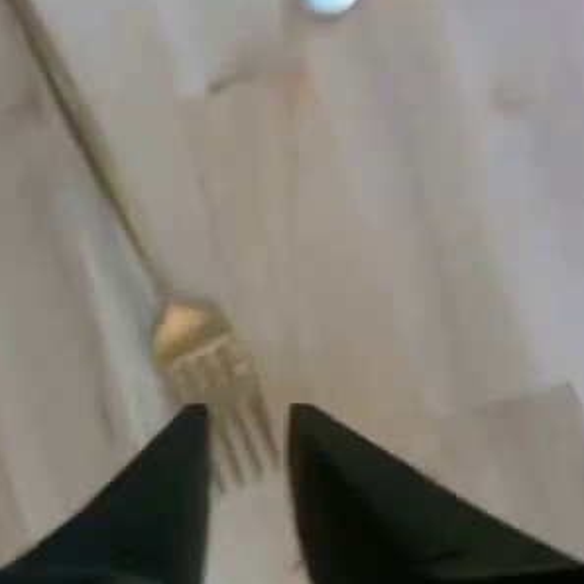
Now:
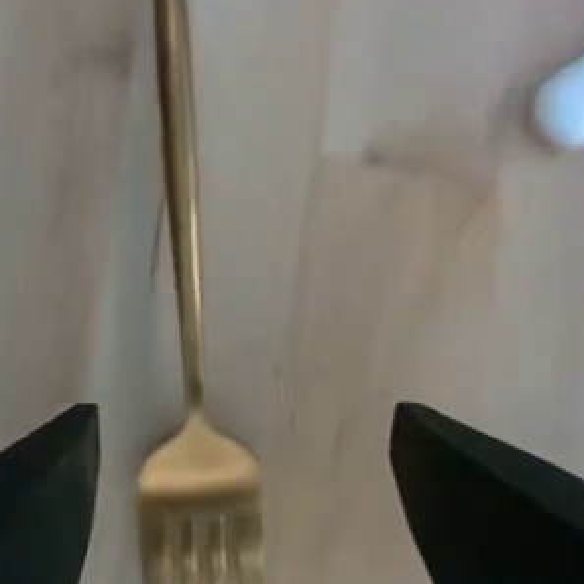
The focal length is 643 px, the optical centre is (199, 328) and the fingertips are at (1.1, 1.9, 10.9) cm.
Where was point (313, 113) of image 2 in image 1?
[166, 76]
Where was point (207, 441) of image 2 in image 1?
[185, 314]
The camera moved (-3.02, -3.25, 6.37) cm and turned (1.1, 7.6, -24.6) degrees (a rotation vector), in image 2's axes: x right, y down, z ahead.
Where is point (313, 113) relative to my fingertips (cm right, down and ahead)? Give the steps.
In image 1: (166, 76)
Lens distortion: small
With the camera's turn undone = (166, 76) rotated by (-1.1, -7.6, 24.6) degrees = (189, 80)
Disparity in x = 189 - 313 = -124 px
Pixels from centre = 189 - 199 = -10 px
Depth = (focal length * move right - pixels from centre * move ahead) / disparity = (643 * (-3.02) - (-10) * 6.37) / (-124) = (-1941.86 - (-63.7)) / (-124) = -1878.16 / (-124) = 15.1 cm
Right of the camera = (x - centre x) * depth / focal length = (313 - 199) * 15.1 / 643 = 2.7 cm
Down from the camera = (y - centre y) * depth / focal length = (113 - 328) * 15.1 / 643 = -5.0 cm
Offset = (right, down, depth) - fingertips = (2.7, -5.0, 15.1) - (1.1, 1.9, 10.9) = (1.6, -6.9, 4.2) cm
Between the fingers? no
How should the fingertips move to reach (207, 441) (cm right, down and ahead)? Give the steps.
In image 1: (185, 314)
Lens distortion: small
With the camera's turn undone = (185, 314) rotated by (-1.1, -7.6, 24.6) degrees = (106, 303)
Disparity in y = 303 - 441 = -138 px
Pixels from centre = 303 - 328 = -25 px
Depth = (focal length * move down - pixels from centre * move ahead) / disparity = (643 * (-3.25) - (-25) * 6.37) / (-138) = (-2089.75 - (-159.25)) / (-138) = -1930.5 / (-138) = 14.0 cm
Right of the camera = (x - centre x) * depth / focal length = (207 - 199) * 14.0 / 643 = 0.2 cm
Down from the camera = (y - centre y) * depth / focal length = (441 - 328) * 14.0 / 643 = 2.5 cm
Offset = (right, down, depth) - fingertips = (0.2, 2.5, 14.0) - (1.1, 1.9, 10.9) = (-0.9, 0.6, 3.1) cm
Between the fingers? no
